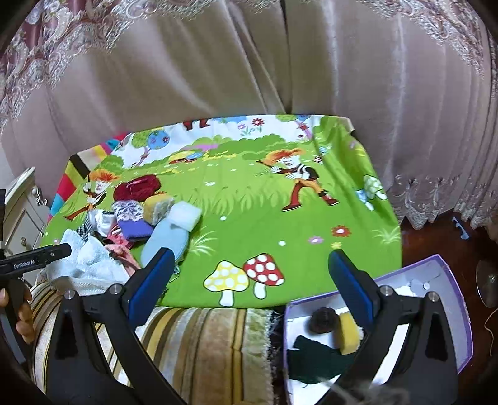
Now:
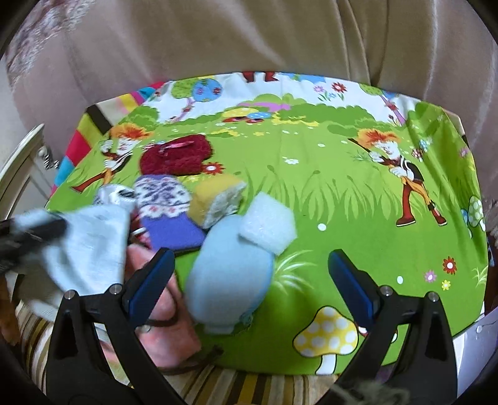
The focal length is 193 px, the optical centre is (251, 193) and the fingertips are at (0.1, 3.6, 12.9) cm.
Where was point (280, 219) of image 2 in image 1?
[190, 210]
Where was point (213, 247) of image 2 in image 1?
[157, 233]
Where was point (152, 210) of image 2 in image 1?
[123, 216]
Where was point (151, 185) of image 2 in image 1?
[122, 204]
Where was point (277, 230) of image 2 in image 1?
[187, 216]
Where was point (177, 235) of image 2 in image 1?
[138, 229]
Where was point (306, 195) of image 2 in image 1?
[216, 202]
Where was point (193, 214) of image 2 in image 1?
[146, 217]
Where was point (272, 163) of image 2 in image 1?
[197, 186]
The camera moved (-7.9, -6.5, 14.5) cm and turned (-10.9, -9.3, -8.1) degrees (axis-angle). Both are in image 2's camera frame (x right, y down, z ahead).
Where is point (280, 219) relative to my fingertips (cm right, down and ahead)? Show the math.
Match in image 1: (190, 210)
Lens distortion: too large to triangulate
Depth by eye ≈ 17.4 cm
Right of the camera = (x - centre x) × depth / focal length = (280 - 251) × 17.4 / 193 = 2.6 cm
Down from the camera = (y - centre y) × depth / focal length = (219 - 193) × 17.4 / 193 = 2.3 cm
Offset = (right, down, depth) - fingertips = (2.6, 2.3, 17.4) - (0.1, 3.6, 12.9) = (2.5, -1.3, 4.5) cm
Would closing now pinch that exact spot? no
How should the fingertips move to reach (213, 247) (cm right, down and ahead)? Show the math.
Match in image 1: (157, 233)
Lens distortion: large, but it mostly cancels out here
Without the rotation = (157, 233) rotated by (10.9, 9.3, 8.1) degrees = (192, 184)
Parallax in y = 184 - 247 = -63 px
Pixels from centre = 184 - 193 = -9 px
Depth = (focal length × move down - pixels from centre × move ahead) / parallax = (193 × (-6.5) - (-9) × 14.5) / (-63) = (-1254.5 - (-130.5)) / (-63) = -1124 / (-63) = 17.8 cm
Right of the camera ≈ -3.6 cm
Down from the camera ≈ 5.2 cm
Offset = (right, down, depth) - fingertips = (-3.6, 5.2, 17.8) - (0.1, 3.6, 12.9) = (-3.7, 1.6, 4.9) cm
Would closing now pinch that exact spot? no
